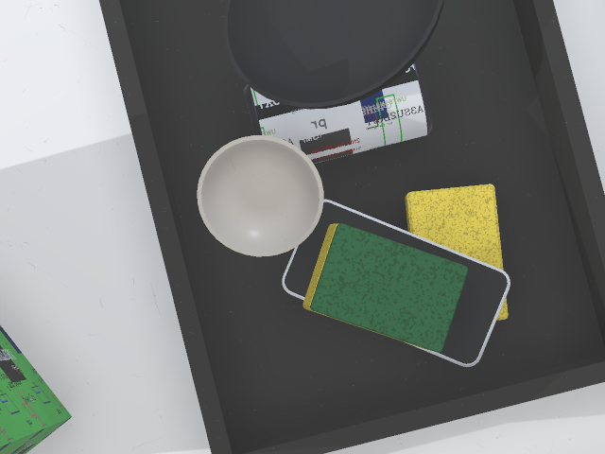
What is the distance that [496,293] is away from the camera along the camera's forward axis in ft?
3.59

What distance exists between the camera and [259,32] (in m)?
1.10

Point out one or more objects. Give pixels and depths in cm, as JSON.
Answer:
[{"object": "bowl", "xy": [260, 196], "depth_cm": 109.2}]

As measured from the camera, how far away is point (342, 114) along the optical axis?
108.0 centimetres

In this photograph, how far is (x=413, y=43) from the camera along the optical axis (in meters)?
1.06

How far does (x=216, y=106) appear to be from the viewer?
1.15 m

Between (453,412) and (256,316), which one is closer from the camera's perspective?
(453,412)

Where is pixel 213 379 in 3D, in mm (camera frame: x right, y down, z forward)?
(-60, 102, 1062)

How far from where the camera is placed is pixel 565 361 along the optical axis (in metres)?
1.14

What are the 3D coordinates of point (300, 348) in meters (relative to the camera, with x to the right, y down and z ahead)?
(-0.002, 0.087, 1.135)

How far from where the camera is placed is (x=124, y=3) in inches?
44.35

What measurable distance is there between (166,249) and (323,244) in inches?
4.20

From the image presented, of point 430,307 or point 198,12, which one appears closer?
point 430,307

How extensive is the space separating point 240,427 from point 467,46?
0.32m

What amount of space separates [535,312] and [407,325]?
0.13m

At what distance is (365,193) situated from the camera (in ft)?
3.75

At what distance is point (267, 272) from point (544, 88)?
9.33 inches
